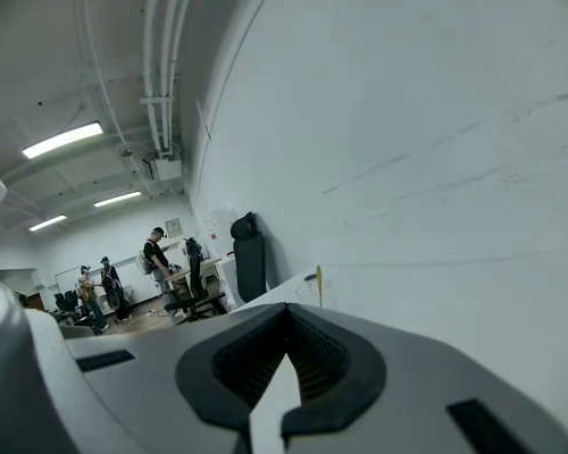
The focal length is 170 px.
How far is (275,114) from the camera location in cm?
72.8

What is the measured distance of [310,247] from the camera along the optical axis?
82.9 centimetres

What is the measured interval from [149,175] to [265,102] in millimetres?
4223

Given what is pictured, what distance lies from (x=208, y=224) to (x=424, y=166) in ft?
5.281

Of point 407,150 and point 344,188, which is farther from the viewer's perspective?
point 344,188

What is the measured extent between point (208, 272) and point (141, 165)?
3.402 metres

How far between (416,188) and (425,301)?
0.916ft

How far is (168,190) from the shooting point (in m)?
4.424

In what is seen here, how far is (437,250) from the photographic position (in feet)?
1.199

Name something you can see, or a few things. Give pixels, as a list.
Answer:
- spoon (319, 283)

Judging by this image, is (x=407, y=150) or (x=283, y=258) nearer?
(x=407, y=150)

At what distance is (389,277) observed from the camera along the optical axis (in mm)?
442

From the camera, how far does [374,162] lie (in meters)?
0.449

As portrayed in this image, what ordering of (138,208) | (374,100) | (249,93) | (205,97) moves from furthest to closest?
(138,208)
(205,97)
(249,93)
(374,100)

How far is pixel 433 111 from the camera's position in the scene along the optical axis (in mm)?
272

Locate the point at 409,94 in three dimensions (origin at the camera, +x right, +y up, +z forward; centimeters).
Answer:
(30.8, 32.9, 29.8)

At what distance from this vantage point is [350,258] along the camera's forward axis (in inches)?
25.18

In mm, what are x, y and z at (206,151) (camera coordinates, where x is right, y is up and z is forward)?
(-967, 924, 1927)
